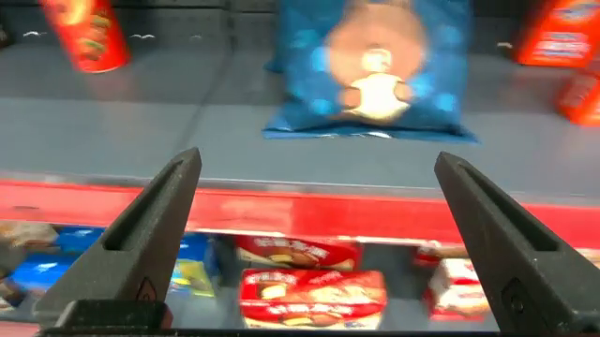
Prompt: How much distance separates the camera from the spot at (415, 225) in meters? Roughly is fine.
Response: 0.26 meters

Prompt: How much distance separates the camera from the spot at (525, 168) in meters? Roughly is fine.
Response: 0.28 meters

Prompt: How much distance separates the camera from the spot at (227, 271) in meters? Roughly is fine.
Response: 0.62 meters

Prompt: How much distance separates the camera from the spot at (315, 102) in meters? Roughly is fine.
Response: 0.28 meters

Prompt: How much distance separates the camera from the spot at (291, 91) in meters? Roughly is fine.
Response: 0.30 meters

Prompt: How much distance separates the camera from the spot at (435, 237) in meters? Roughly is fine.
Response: 0.27 meters

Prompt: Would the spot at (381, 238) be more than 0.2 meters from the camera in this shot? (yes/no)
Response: yes

